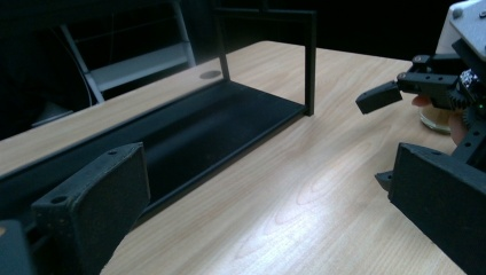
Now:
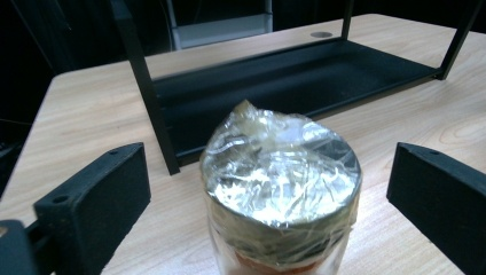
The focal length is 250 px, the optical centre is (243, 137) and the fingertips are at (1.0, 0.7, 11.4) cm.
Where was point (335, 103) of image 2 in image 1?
[197, 174]
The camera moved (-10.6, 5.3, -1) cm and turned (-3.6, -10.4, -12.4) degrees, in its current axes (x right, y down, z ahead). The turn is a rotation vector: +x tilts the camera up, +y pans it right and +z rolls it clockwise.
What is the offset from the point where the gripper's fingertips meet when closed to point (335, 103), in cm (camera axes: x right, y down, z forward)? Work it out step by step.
Same point in image 1: (197, 174)
Lens distortion: small
Corrected for the turn = (197, 174) rotated by (3.6, 10.4, 12.4) degrees = (238, 152)
Shift in x = 238 − 335 = -97 px
Pixels from centre = 238 − 243 = -5 px
Depth = (focal length × move right − pixels from centre × move ahead) / shift = (250 × (-10.6) − (-5) × (-1)) / (-97) = (-2650 − 5) / (-97) = -2655 / (-97) = 27.4 cm
Right of the camera = (x − centre x) × depth / focal length = (335 − 243) × 27.4 / 250 = 10.1 cm
Down from the camera = (y − centre y) × depth / focal length = (103 − 137) × 27.4 / 250 = -3.7 cm
Offset = (right, down, depth) − fingertips = (10.1, -3.7, 27.4) − (1.0, 0.7, 11.4) = (9.1, -4.4, 16.0) cm
Is that point where the fingertips would close? no
